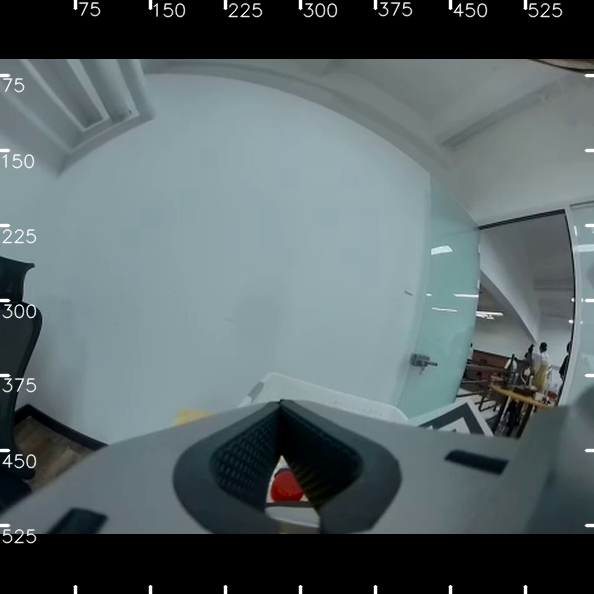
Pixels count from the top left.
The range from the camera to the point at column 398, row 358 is 1.2 m.
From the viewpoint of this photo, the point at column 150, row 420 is 0.7 m away.
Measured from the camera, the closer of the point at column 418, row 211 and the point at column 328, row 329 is the point at column 328, row 329.
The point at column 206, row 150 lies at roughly 0.8 m from the camera.
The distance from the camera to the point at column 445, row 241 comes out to 1.4 m.
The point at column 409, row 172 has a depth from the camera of 1.3 m.
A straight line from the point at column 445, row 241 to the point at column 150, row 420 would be 2.5 m long.
